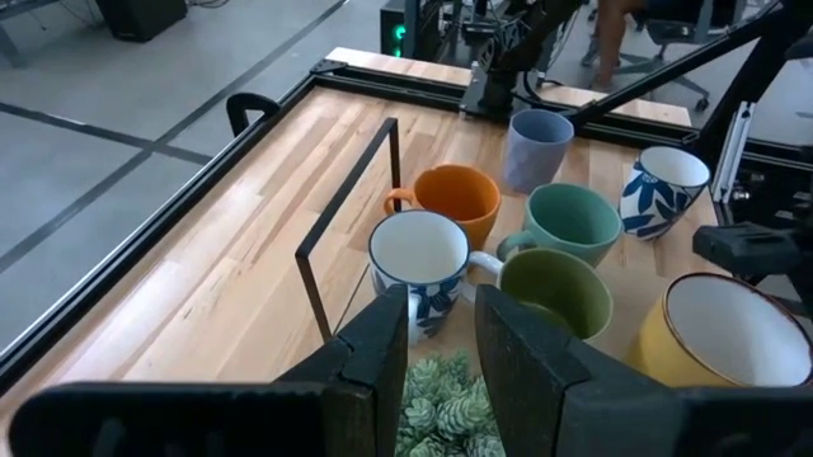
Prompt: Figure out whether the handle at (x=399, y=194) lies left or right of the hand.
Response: left

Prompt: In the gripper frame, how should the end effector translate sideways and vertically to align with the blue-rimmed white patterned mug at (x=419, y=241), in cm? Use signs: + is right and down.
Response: (-0.2, 7.6)

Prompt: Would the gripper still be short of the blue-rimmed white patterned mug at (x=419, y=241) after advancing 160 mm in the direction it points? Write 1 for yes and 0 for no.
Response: 1

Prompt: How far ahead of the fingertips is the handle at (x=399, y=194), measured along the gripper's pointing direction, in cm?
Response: 31.5

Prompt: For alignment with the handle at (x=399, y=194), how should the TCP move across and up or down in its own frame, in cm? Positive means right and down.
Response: (-2.1, 5.3)

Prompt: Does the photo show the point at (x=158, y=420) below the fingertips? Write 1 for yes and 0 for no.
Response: 1

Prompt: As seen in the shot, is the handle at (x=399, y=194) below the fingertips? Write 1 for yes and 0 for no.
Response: 0

